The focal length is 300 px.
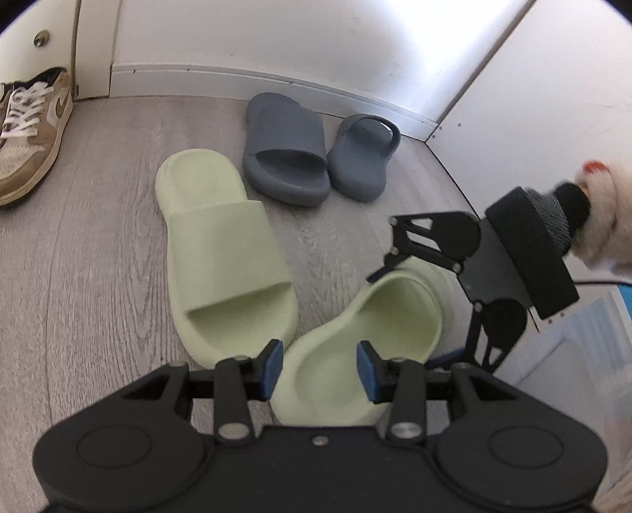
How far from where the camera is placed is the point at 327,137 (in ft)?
1.560

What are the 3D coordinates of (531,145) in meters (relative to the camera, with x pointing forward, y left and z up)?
(0.450, -0.429, 0.267)

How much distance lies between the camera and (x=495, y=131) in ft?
1.692

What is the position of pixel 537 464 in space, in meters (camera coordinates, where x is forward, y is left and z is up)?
(0.042, -0.047, -0.041)

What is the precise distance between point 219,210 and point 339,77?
41.0 centimetres

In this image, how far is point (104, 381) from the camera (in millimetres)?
173

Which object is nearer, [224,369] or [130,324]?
[224,369]

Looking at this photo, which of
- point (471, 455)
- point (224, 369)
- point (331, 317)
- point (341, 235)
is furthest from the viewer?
point (341, 235)

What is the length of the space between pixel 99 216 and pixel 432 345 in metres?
0.339

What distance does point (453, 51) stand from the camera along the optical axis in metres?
0.453

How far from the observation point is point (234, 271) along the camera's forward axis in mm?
224

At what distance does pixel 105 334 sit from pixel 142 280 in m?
0.060

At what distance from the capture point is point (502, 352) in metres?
0.187

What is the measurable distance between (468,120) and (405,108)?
15.6 cm

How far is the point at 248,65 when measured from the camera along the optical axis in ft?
1.287

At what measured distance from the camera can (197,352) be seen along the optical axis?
0.207m

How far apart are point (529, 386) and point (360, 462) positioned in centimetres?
51.8

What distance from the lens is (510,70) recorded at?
437mm

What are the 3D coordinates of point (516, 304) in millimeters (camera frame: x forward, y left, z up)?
(178, -139, -20)

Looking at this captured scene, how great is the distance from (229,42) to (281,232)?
334 mm

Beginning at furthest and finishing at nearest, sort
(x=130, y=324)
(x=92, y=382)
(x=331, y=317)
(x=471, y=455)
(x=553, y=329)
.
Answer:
(x=553, y=329) > (x=331, y=317) > (x=130, y=324) > (x=92, y=382) > (x=471, y=455)

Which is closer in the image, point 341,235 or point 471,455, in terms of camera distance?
point 471,455

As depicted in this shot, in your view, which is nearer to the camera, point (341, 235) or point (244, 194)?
point (244, 194)
